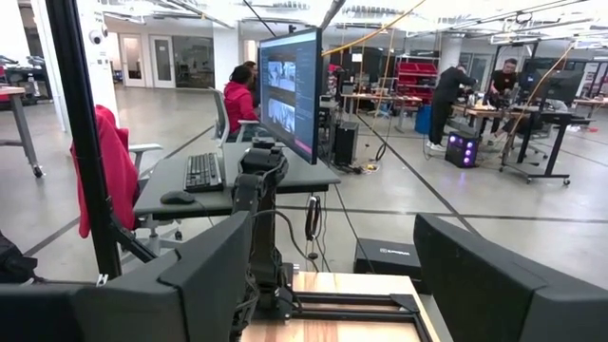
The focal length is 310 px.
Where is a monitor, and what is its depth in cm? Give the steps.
Position in the image: (290, 66)
Edges: (290, 34), (290, 148)
Apparent size = 148 - 34 = 114 px
Actual size ≈ 41.8 cm
Depth = focal length · actual size / apparent size = 310 · 41.8 / 114 = 113.7 cm
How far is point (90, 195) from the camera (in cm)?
63.0
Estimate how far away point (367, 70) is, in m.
5.750
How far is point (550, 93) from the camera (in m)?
3.993
